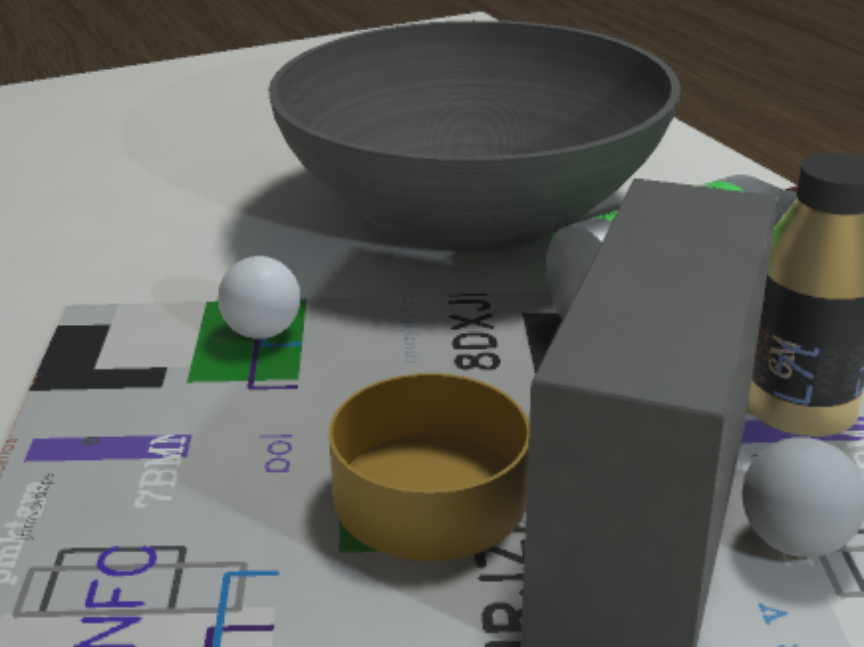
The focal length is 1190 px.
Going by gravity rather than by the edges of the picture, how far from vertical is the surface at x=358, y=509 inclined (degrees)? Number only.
1

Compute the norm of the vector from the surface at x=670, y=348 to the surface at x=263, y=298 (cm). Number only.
24.3

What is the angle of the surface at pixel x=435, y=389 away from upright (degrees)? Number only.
0

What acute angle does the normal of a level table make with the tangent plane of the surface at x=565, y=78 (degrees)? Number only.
30

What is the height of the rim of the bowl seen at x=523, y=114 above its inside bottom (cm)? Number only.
7.3

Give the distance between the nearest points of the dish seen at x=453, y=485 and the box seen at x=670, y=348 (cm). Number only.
1.7

